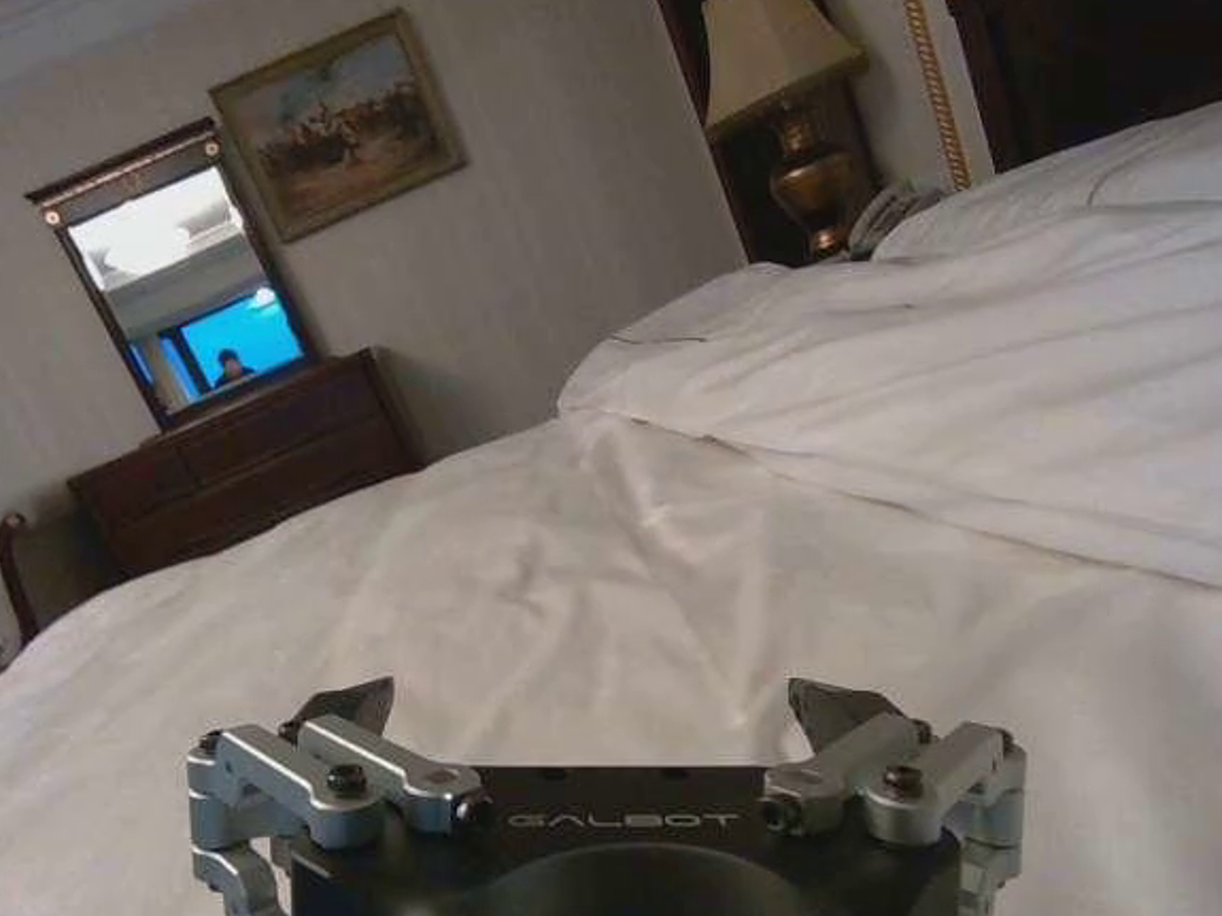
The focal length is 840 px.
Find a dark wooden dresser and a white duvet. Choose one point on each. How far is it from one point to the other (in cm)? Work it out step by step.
Dark wooden dresser: at (319, 434), depth ≈ 290.2 cm
White duvet: at (938, 481), depth ≈ 46.4 cm
Difference across the image ≈ 105.7 cm
Depth difference = 290.2 − 46.4 = 243.8 cm
Straight-line distance = √(difference across the image² + depth difference²) = √(105.7² + 243.8²) = 265.7 cm
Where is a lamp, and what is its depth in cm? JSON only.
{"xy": [778, 49], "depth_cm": 195.6}
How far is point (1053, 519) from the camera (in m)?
0.391
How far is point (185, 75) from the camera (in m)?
3.048
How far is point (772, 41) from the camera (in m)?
1.965
